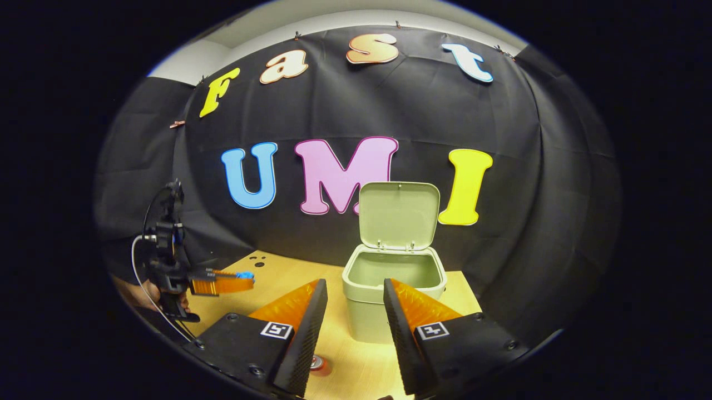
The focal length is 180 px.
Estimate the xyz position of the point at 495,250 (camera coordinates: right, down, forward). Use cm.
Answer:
(58.4, 20.9, 56.0)

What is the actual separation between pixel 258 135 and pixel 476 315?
81.5cm

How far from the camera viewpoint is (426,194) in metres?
0.386

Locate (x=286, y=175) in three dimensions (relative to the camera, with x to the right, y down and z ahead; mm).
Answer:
(-259, -135, 631)

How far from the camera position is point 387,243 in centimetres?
44.9

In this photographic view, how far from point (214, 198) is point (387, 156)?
0.909 meters

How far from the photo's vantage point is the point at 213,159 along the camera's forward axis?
2.247ft

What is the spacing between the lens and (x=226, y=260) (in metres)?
0.838

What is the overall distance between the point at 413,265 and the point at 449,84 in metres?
0.675

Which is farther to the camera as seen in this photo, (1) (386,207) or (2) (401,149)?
(2) (401,149)

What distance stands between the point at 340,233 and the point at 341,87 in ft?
2.020

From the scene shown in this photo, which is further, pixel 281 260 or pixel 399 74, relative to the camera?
pixel 281 260

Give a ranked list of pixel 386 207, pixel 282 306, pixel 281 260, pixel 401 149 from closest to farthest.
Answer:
pixel 282 306 < pixel 386 207 < pixel 401 149 < pixel 281 260

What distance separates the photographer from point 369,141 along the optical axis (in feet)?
1.746

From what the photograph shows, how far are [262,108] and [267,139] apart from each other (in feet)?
0.558

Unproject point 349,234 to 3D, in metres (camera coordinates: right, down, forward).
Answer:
(-0.025, 0.117, 0.670)

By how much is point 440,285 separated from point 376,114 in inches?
21.77

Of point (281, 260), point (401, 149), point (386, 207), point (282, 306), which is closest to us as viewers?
point (282, 306)

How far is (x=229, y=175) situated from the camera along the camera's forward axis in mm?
674

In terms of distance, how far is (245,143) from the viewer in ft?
2.042

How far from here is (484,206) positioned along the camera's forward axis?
51.8 cm

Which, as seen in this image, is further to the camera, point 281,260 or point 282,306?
point 281,260

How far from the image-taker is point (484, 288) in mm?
606
